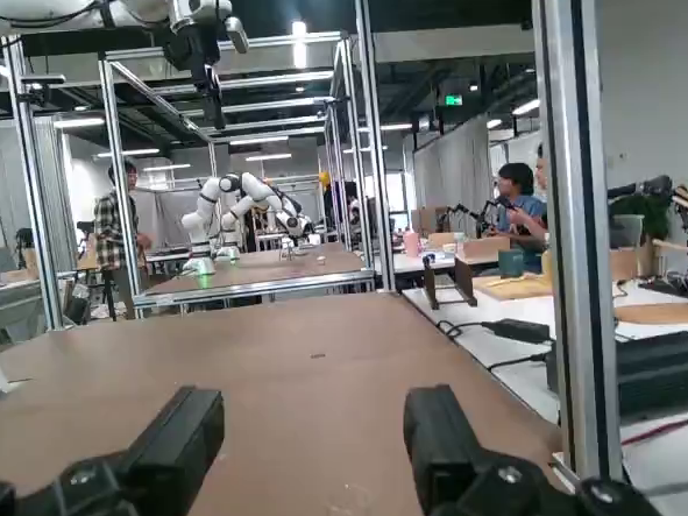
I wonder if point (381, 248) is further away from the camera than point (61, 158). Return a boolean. false
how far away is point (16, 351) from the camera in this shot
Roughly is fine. 132 centimetres
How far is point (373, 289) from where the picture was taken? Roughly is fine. 227 centimetres
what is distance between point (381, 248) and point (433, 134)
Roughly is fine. 531 centimetres
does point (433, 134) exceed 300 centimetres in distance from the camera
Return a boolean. true
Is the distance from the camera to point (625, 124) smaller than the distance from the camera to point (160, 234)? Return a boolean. true
